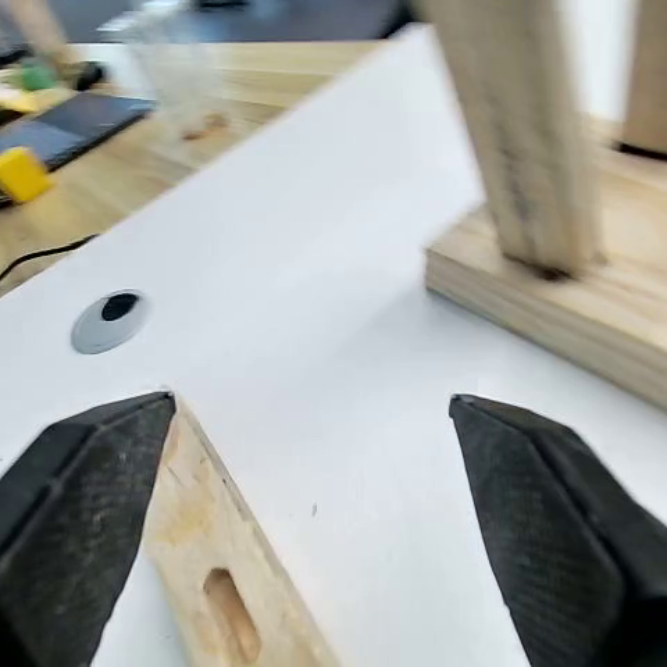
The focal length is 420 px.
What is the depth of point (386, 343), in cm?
20.9
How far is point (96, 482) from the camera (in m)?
0.067
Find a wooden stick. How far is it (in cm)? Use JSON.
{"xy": [503, 45], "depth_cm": 12.6}
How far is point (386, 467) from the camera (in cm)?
17.1
